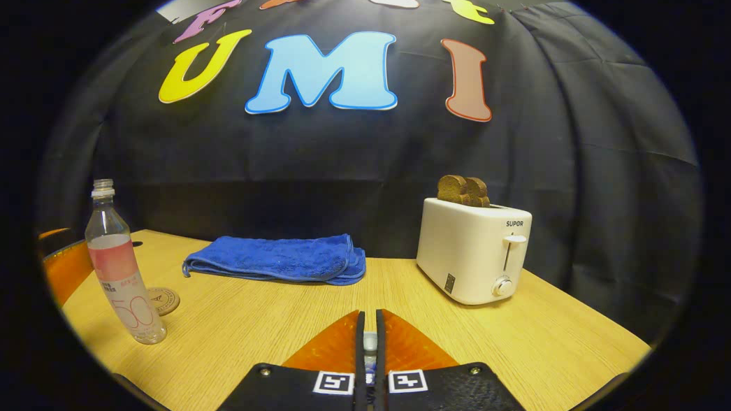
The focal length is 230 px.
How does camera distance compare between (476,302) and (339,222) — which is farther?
(339,222)

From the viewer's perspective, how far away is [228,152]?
1.503ft

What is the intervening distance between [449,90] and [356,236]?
47.9 cm

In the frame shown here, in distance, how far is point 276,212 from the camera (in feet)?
1.60

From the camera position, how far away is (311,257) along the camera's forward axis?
39.7 cm

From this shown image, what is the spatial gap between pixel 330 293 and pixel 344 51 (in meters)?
0.63

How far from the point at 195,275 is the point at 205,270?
0.03m

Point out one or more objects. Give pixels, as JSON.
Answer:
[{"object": "bottle", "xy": [123, 274]}]

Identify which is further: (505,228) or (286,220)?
(286,220)

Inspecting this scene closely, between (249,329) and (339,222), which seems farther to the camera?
(339,222)

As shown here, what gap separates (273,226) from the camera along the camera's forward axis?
19.31 inches

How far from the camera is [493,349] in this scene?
173mm

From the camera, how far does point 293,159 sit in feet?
1.55

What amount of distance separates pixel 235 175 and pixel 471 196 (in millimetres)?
509

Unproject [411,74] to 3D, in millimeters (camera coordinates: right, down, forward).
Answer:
(113, -377, 466)

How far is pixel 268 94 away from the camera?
1.464 ft

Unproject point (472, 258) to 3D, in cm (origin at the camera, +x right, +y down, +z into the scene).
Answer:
(14.5, 8.0, 27.2)

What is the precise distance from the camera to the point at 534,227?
489mm
